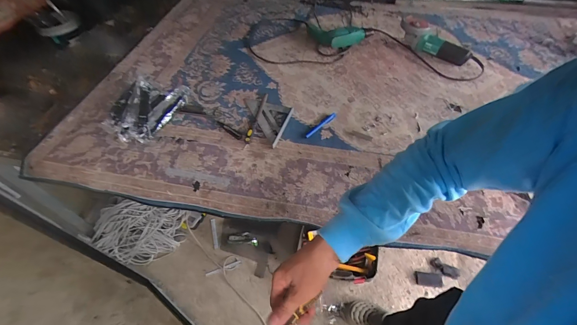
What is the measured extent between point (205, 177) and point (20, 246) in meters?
1.390

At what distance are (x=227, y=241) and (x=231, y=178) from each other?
819 mm

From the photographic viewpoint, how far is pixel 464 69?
41.11 inches

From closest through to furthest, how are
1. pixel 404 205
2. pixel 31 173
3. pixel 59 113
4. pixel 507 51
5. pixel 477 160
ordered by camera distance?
pixel 477 160
pixel 404 205
pixel 31 173
pixel 59 113
pixel 507 51

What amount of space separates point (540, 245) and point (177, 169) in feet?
2.463

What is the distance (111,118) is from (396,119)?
0.908m

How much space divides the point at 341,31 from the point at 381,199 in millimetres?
905

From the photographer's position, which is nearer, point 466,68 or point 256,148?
point 256,148

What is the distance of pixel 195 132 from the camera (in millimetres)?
867

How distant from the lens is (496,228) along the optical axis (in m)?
0.645

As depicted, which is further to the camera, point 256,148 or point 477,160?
point 256,148

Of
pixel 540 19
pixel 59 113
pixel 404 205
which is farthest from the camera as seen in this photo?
pixel 540 19

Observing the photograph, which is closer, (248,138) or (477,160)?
(477,160)

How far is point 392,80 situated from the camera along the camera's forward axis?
1013 millimetres

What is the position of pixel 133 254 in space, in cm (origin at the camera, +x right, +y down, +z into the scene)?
(-76.7, 45.4, 135.6)

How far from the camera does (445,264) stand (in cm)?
133.0

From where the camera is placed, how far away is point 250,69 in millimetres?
1069

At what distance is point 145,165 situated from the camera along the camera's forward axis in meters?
0.782

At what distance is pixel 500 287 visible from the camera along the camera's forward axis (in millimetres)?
270

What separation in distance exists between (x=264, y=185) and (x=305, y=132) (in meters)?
0.237

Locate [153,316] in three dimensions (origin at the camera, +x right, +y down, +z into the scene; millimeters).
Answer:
(-601, 686, 1221)

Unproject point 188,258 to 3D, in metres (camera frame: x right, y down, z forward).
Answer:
(-0.526, 0.507, 1.446)

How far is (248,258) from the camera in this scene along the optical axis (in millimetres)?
1350
